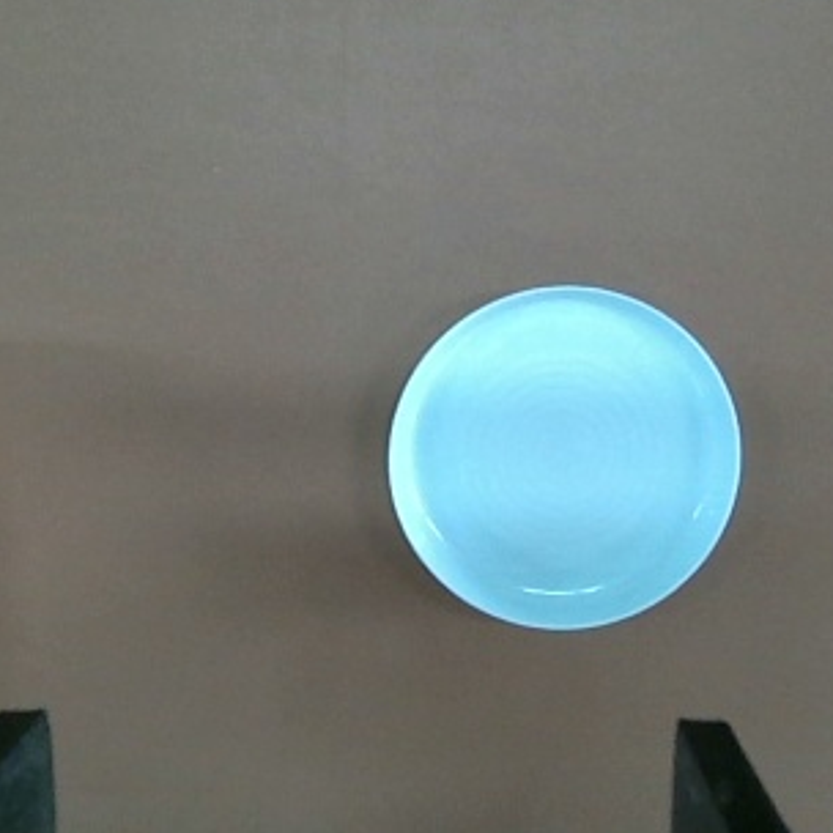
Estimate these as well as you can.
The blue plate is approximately nineteen centimetres in width.
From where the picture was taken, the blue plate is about fifty-seven centimetres away.
